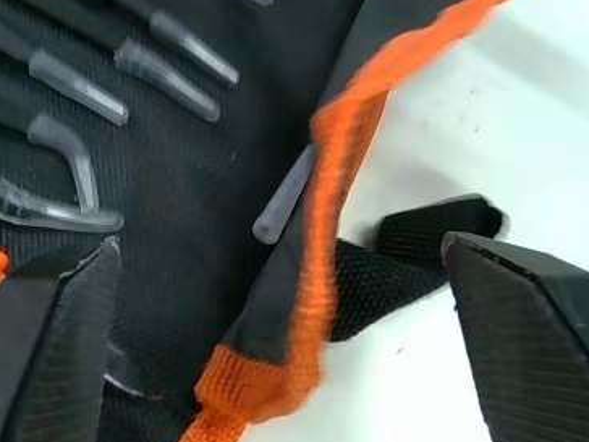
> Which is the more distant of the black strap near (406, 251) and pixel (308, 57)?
pixel (308, 57)
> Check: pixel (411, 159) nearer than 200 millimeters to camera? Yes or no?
yes
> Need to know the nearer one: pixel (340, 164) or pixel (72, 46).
pixel (340, 164)
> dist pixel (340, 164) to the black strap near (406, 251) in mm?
33 millimeters
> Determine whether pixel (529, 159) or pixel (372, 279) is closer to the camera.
pixel (372, 279)
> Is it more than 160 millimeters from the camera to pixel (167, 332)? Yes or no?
no
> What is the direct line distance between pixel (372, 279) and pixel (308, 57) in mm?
66 millimeters
